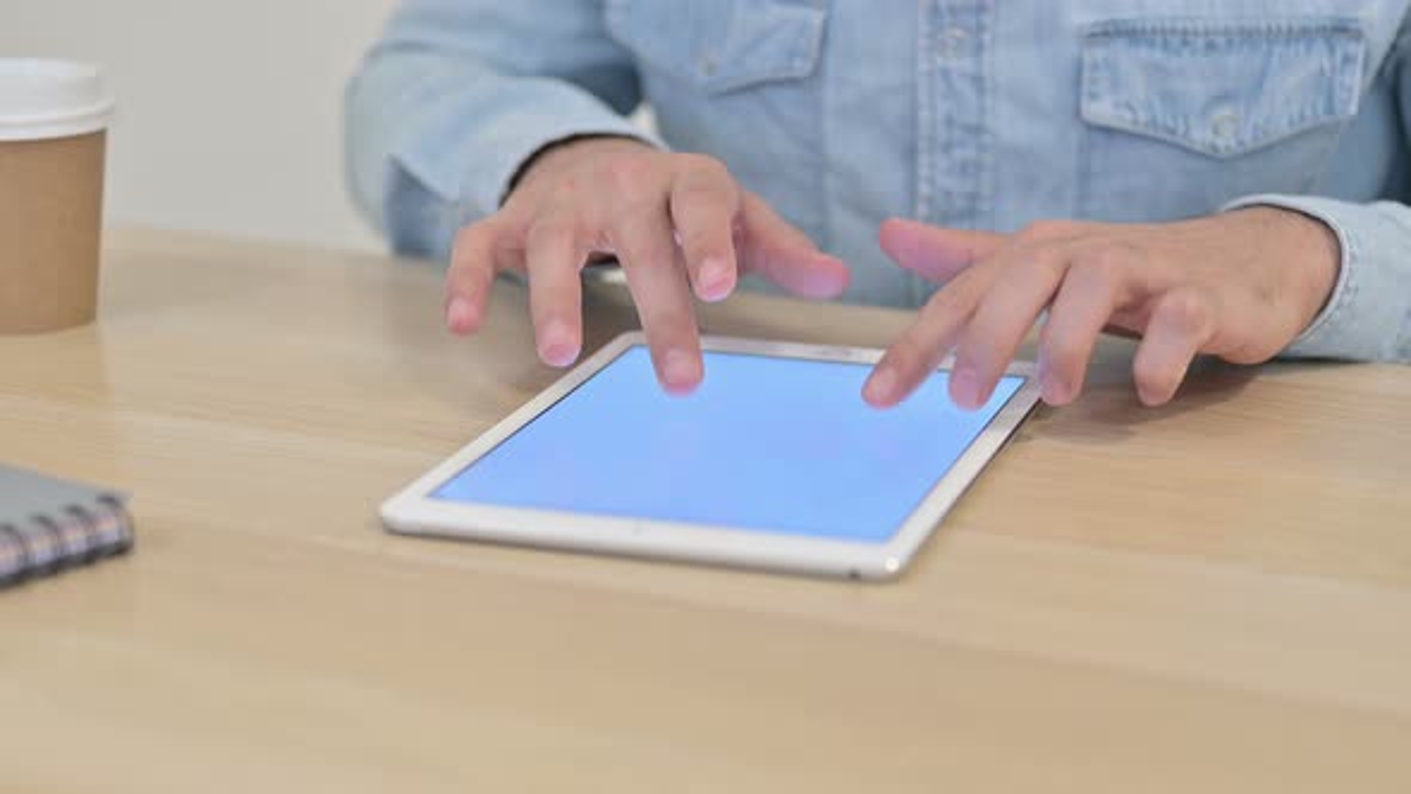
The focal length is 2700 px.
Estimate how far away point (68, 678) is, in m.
0.778
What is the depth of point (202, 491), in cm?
90.0
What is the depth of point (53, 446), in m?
0.945
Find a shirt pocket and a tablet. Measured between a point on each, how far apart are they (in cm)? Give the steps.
Shirt pocket: pixel (1211, 111), depth ≈ 121.4 cm
Tablet: pixel (723, 462), depth ≈ 90.7 cm
Difference in the image plane ≈ 26.8 cm
Depth difference = 121.4 − 90.7 = 30.7 cm
Straight-line distance = √(difference in the image plane² + depth difference²) = √(26.8² + 30.7²) = 40.8 cm
